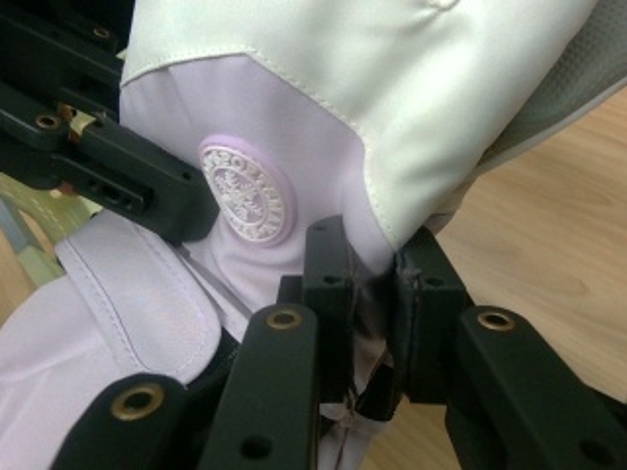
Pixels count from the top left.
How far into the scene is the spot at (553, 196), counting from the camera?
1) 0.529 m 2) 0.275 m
2) 0.275 m
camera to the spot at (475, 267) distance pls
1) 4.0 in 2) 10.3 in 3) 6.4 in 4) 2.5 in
2) 10.3 in
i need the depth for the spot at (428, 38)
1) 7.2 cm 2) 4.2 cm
1) 7.2 cm
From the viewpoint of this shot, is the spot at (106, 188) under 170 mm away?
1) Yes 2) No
1) Yes
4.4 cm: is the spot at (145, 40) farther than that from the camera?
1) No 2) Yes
2) Yes
